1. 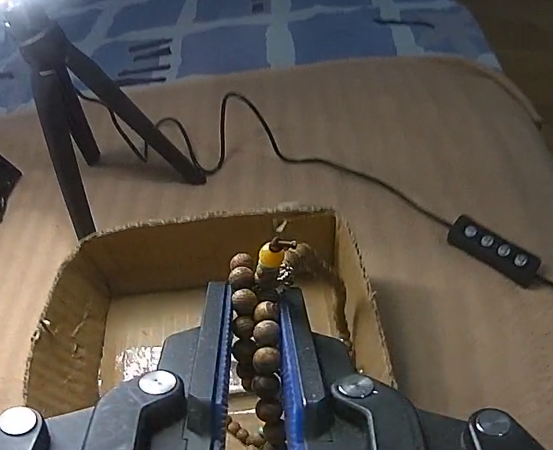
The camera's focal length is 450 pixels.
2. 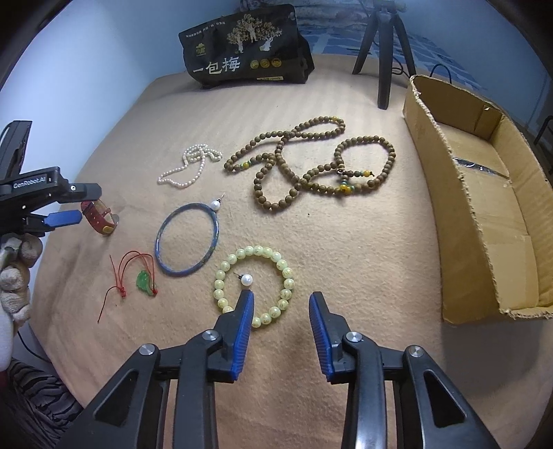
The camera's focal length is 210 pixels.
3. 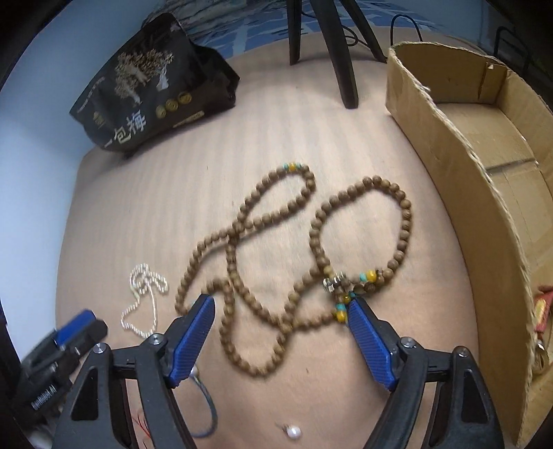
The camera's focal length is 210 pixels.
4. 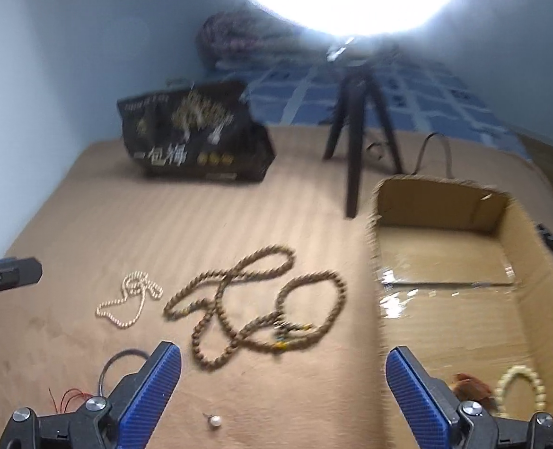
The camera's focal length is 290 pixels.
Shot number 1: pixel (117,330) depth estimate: 0.284 meters.
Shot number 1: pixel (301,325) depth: 0.107 meters.
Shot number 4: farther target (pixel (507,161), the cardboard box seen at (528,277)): Pixel (507,161).
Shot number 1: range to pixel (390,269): 0.302 meters.
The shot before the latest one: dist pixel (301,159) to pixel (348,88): 0.089 meters.
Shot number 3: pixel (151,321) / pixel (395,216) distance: 0.207 meters.
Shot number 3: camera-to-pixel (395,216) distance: 0.118 meters.
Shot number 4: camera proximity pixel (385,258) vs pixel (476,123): Pixel (385,258).
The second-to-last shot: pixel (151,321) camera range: 0.154 meters.
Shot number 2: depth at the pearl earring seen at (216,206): 0.186 meters.
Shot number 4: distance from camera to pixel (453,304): 0.227 meters.
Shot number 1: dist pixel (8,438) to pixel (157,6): 0.736 meters.
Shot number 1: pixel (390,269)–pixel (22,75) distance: 0.578 meters.
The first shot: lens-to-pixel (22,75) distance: 0.566 meters.
